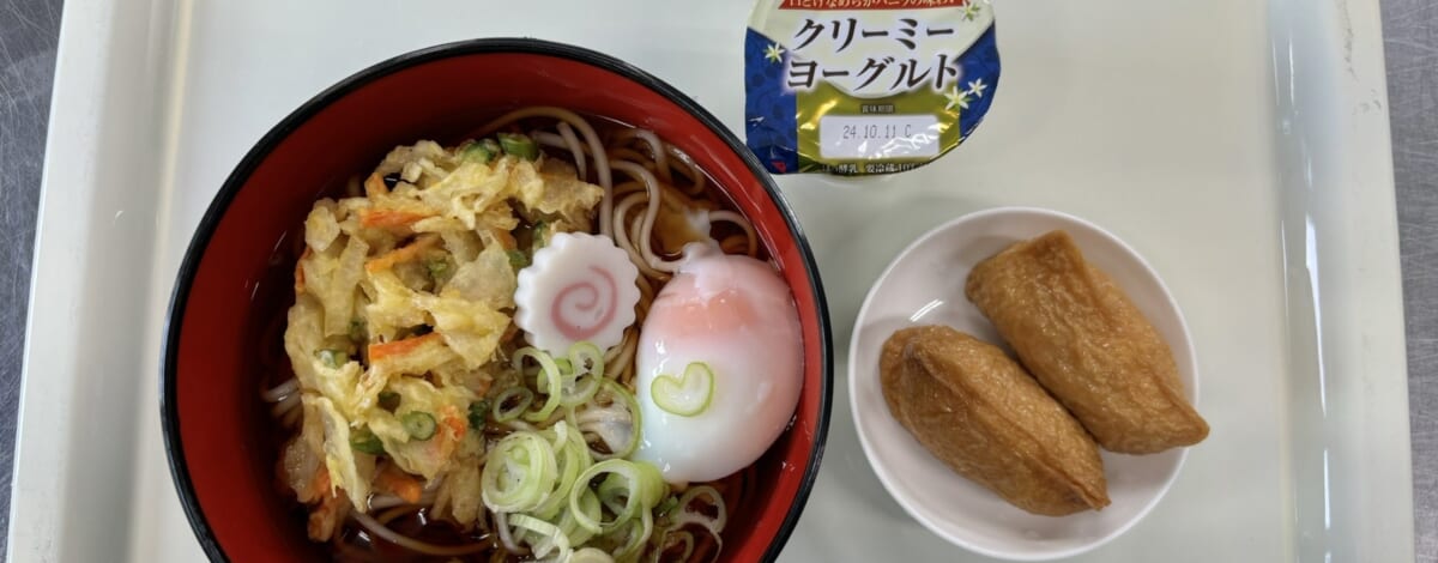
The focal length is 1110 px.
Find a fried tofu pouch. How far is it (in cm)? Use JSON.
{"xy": [1086, 344], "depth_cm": 30.6}
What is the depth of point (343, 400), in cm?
28.6
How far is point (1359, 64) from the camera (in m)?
0.32
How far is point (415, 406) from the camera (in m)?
0.29
